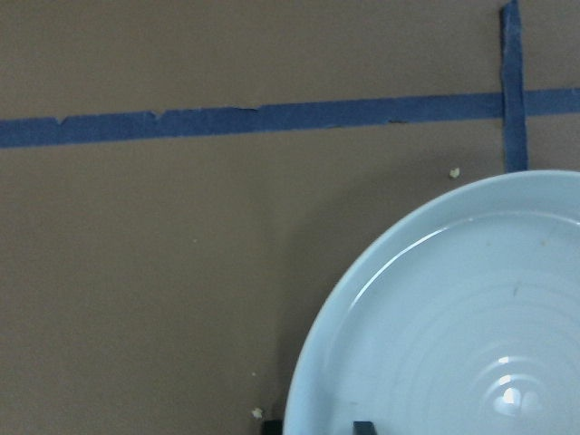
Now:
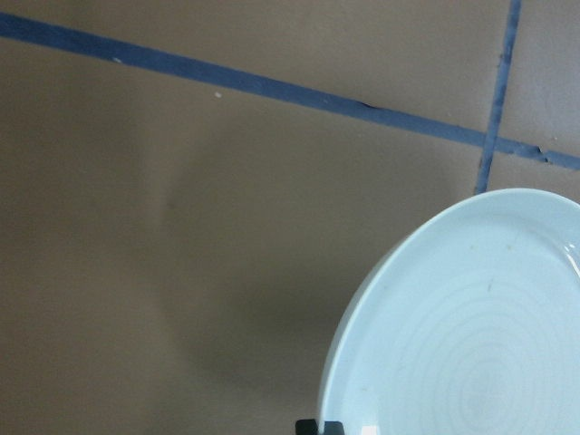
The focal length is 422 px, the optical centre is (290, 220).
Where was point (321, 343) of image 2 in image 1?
out of view
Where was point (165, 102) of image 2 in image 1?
out of view
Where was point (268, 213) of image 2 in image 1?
out of view
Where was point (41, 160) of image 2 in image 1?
out of view
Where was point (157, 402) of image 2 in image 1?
out of view
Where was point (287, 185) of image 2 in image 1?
out of view
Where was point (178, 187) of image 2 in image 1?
out of view
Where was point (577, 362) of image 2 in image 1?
out of view
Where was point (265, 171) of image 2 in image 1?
out of view
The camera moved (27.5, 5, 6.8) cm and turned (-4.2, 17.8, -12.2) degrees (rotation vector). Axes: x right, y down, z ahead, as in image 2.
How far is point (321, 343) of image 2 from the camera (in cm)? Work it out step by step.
In image 1: out of view, so can't triangulate
Depth by eye ~ 25.0 cm
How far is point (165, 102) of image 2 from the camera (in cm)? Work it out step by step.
In image 1: out of view, so can't triangulate
Depth by eye ~ 19.8 cm
